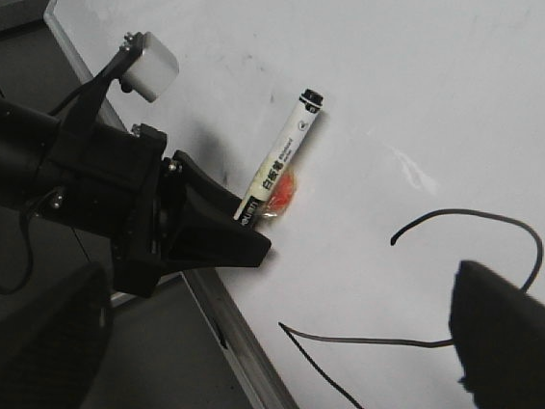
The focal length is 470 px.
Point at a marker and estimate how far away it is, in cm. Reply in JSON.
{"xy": [287, 144], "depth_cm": 31.1}
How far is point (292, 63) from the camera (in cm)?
35.4
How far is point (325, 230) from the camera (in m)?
0.30
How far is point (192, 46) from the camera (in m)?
0.45
